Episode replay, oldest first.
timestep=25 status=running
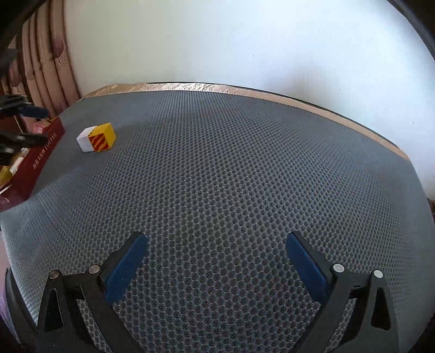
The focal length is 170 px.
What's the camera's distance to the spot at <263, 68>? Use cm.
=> 33.8 centimeters
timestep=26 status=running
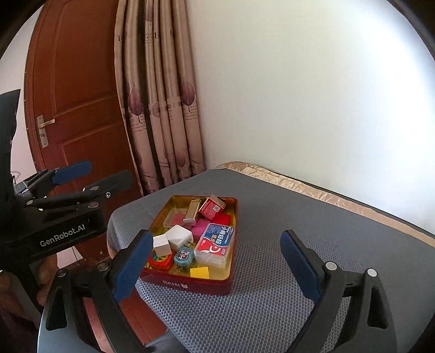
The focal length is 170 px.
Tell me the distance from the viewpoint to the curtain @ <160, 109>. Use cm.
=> 75.8 centimeters
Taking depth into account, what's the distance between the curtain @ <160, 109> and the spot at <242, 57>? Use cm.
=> 47.3 centimeters
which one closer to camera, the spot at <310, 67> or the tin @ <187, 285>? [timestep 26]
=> The tin @ <187, 285>
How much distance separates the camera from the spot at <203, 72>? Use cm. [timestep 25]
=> 40.1 centimeters
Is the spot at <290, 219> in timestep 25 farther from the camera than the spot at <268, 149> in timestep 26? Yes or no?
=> No
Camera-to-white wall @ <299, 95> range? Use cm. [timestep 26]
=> 46.4 centimeters
